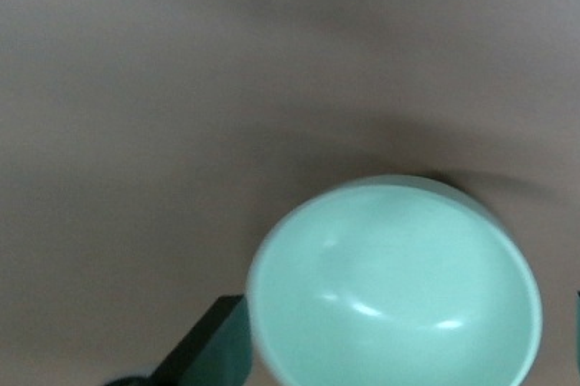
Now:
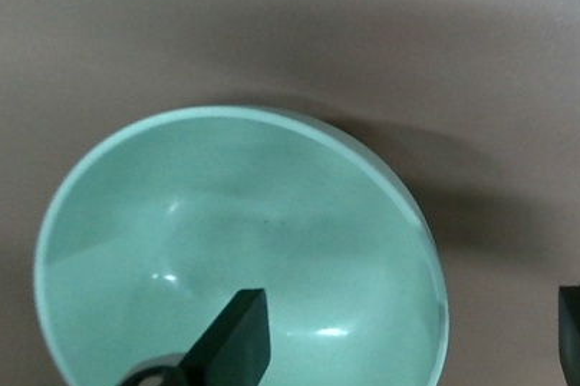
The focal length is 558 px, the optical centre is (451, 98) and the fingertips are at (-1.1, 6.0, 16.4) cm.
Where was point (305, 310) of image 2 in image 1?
[429, 310]
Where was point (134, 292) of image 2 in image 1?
[310, 310]
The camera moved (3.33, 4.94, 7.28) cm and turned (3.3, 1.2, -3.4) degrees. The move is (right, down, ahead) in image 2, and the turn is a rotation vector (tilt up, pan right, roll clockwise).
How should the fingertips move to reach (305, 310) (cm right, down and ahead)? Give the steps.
In image 1: (429, 310)
Lens distortion: small
Corrected for the turn = (429, 310) rotated by (-3.3, -1.2, 3.4) degrees = (403, 346)
Parallax in x = 403 - 305 = 98 px
Pixels from centre = 403 - 451 = -48 px
Depth = (focal length * move right - pixels from centre * move ahead) / parallax = (558 * 3.33 - (-48) * 7.28) / 98 = (1858.14 - (-349.44)) / 98 = 2207.58 / 98 = 22.5 cm
Right of the camera = (x - centre x) * depth / focal length = (305 - 451) * 22.5 / 558 = -5.9 cm
Down from the camera = (y - centre y) * depth / focal length = (310 - 98) * 22.5 / 558 = 8.5 cm
Offset = (right, down, depth) - fingertips = (-5.9, 8.5, 22.5) - (-1.1, 6.0, 16.4) = (-4.8, 2.5, 6.1) cm
Would closing now pinch that exact spot? no
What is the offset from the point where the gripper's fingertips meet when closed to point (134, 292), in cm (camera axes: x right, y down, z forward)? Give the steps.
In image 1: (310, 310)
Lens distortion: small
Corrected for the turn = (310, 310) rotated by (-3.3, -1.2, 3.4) degrees = (280, 340)
Parallax in x = 280 - 134 = 146 px
Pixels from centre = 280 - 451 = -171 px
Depth = (focal length * move right - pixels from centre * move ahead) / parallax = (558 * 3.33 - (-171) * 7.28) / 146 = (1858.14 - (-1244.88)) / 146 = 3103.02 / 146 = 21.3 cm
Right of the camera: about -12.3 cm
Down from the camera: about 7.5 cm
Offset = (right, down, depth) - fingertips = (-12.3, 7.5, 21.3) - (-1.1, 6.0, 16.4) = (-11.2, 1.5, 4.9) cm
Would closing now pinch that exact spot? no
